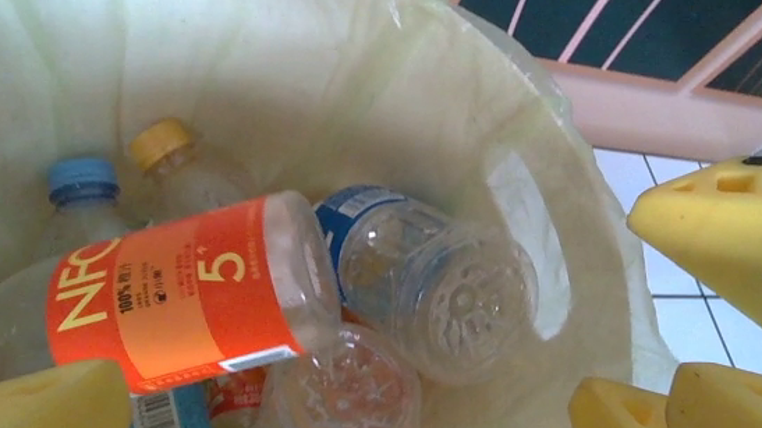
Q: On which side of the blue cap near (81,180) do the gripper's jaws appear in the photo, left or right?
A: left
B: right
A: B: right
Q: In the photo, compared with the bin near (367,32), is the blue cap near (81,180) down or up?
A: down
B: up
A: A: down
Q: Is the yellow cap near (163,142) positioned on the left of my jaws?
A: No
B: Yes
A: B: Yes
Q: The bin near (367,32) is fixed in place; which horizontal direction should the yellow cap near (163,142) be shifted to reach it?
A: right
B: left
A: A: right
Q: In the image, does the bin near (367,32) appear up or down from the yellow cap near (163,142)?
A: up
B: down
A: A: up
